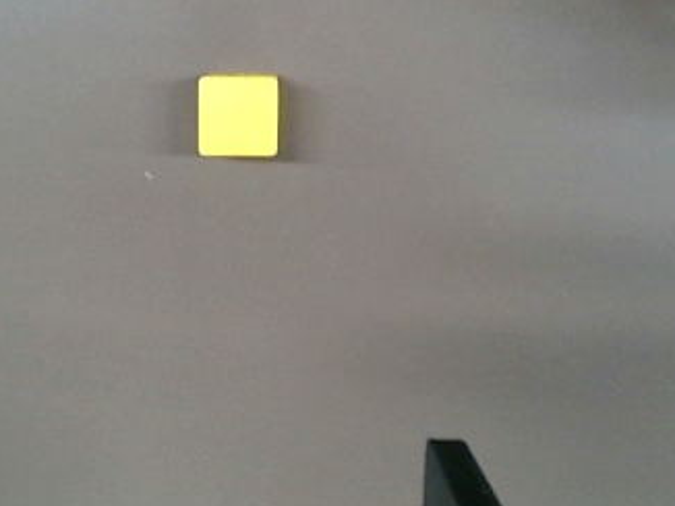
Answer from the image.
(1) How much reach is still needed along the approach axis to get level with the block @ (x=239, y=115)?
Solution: Close to 344 mm.
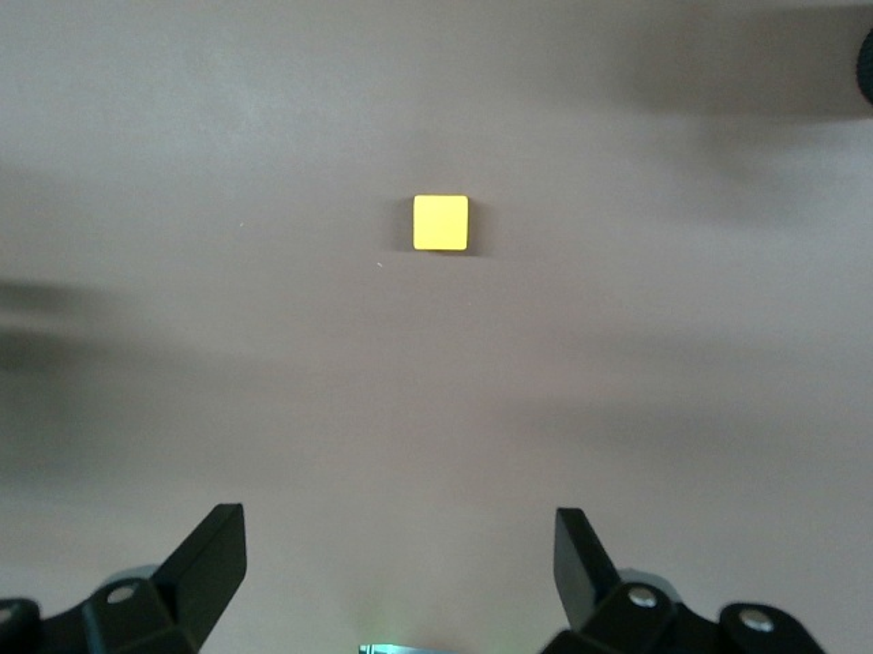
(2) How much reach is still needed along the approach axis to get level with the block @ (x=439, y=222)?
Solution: Close to 340 mm.
